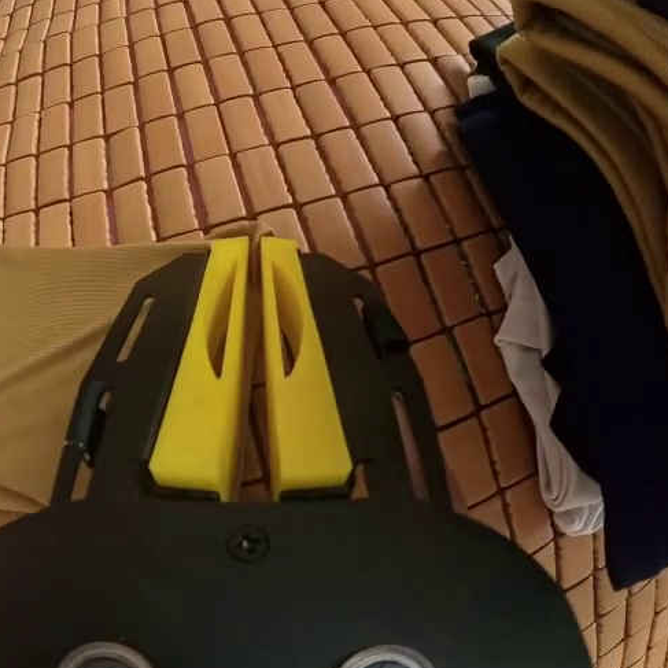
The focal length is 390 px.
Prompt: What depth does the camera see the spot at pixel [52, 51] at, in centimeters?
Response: 15.6 centimeters

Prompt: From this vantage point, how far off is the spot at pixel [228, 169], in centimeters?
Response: 15.8 centimeters

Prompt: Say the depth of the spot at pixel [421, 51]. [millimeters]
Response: 182 millimeters

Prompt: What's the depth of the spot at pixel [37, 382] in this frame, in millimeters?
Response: 133 millimeters

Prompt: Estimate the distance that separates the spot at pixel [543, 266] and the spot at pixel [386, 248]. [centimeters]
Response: 6.4 centimeters

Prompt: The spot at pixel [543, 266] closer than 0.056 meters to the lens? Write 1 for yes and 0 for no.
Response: 0

